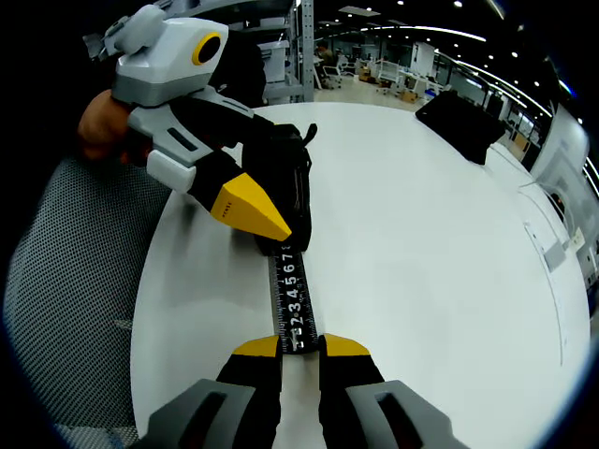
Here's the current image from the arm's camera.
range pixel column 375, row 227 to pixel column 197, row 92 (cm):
21.1
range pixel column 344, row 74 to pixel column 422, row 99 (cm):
187.8
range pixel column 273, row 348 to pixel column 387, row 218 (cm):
15.7
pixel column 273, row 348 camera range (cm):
8.6
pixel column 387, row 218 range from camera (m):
0.183
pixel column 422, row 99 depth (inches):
98.8
